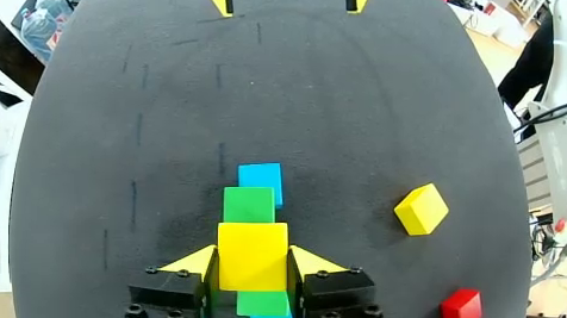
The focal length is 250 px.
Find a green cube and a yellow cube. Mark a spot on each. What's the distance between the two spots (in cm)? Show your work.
Green cube: pixel (247, 203), depth ≈ 14.2 cm
Yellow cube: pixel (422, 209), depth ≈ 15.8 cm
Difference in the image plane ≈ 13.4 cm
Depth difference = 15.8 - 14.2 = 1.6 cm
Straight-line distance = √(difference in the image plane² + depth difference²) = √(13.4² + 1.6²) = 13.5 cm
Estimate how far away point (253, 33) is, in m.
0.262
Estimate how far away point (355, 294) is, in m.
0.069
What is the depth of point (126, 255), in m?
0.192
